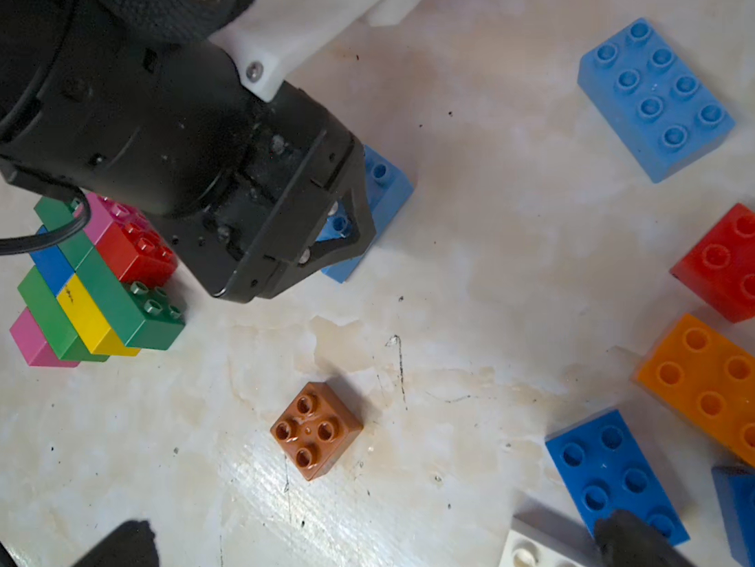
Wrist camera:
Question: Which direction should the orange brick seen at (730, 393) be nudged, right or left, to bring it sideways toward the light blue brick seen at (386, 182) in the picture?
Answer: left

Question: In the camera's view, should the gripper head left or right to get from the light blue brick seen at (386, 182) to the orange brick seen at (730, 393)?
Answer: right

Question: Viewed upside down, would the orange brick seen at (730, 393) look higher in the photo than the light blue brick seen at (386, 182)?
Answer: yes

